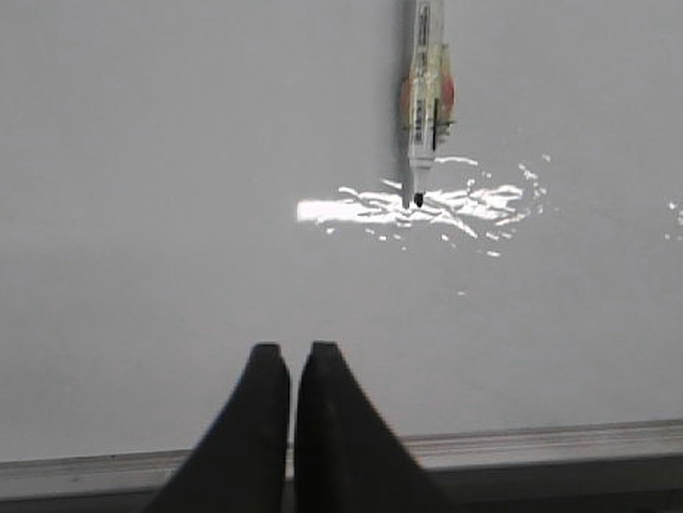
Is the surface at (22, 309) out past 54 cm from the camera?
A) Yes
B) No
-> B) No
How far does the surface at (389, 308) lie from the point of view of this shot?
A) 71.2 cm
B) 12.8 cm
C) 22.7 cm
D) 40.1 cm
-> D) 40.1 cm
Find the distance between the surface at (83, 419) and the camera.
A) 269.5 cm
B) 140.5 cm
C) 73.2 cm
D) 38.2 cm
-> D) 38.2 cm
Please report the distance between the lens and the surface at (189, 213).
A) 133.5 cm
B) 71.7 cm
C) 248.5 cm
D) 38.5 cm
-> D) 38.5 cm
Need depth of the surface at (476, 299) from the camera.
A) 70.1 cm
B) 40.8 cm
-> B) 40.8 cm
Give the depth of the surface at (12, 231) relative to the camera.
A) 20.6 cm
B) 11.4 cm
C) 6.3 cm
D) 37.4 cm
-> D) 37.4 cm
